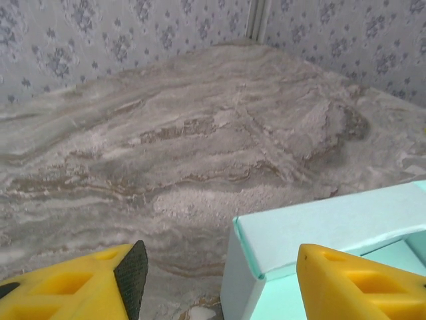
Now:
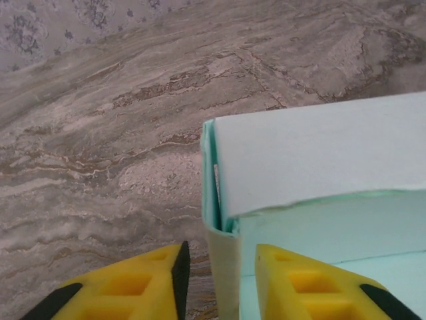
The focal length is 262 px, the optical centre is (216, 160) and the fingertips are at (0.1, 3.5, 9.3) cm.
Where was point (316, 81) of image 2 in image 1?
[292, 143]
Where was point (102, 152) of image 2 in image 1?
[138, 180]
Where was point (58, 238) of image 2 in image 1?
[114, 243]
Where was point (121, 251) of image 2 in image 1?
[160, 256]
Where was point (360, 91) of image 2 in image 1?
[321, 156]
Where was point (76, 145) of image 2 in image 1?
[116, 172]
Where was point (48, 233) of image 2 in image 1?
[106, 239]
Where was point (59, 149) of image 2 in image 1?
[102, 174]
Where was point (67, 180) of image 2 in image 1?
[113, 200]
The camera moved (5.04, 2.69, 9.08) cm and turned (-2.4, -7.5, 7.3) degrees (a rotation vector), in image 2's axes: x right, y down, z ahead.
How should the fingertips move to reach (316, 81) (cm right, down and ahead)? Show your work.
In image 1: (292, 143)
Lens distortion: small
With the camera's turn undone = (292, 143) rotated by (2.4, 7.5, -7.3) degrees = (328, 119)
Parallax in y = 119 − 81 = 38 px
Pixels from centre = 119 − 160 = -41 px
Depth = (focal length × move down − pixels from centre × move ahead) ÷ parallax = (262 × 2.69 − (-41) × 9.08) ÷ 38 = (704.78 − (-372.28)) ÷ 38 = 1077.06 ÷ 38 = 28.3 cm
Right of the camera ≈ 11.0 cm
Down from the camera ≈ -8.7 cm
Offset = (right, down, depth) − fingertips = (11.0, -8.7, 28.3) − (0.1, 3.5, 9.3) = (10.9, -12.2, 19.0) cm
If I closed now, would that point be between the fingertips? no
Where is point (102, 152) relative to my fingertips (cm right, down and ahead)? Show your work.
In image 1: (138, 180)
Lens distortion: small
With the camera's turn undone = (138, 180) rotated by (2.4, 7.5, -7.3) degrees = (177, 176)
Parallax in x = 177 − 102 = 75 px
Pixels from centre = 177 − 216 = -39 px
Depth = (focal length × move right − pixels from centre × move ahead) ÷ parallax = (262 × 5.04 − (-39) × 9.08) ÷ 75 = (1320.48 − (-354.12)) ÷ 75 = 1674.6 ÷ 75 = 22.3 cm
Right of the camera = (x − centre x) × depth ÷ focal length = (102 − 216) × 22.3 ÷ 262 = -9.7 cm
Down from the camera = (y − centre y) × depth ÷ focal length = (152 − 160) × 22.3 ÷ 262 = -0.7 cm
Offset = (right, down, depth) − fingertips = (-9.7, -0.7, 22.3) − (0.1, 3.5, 9.3) = (-9.8, -4.2, 13.0) cm
If I closed now, would that point be between the fingertips? no
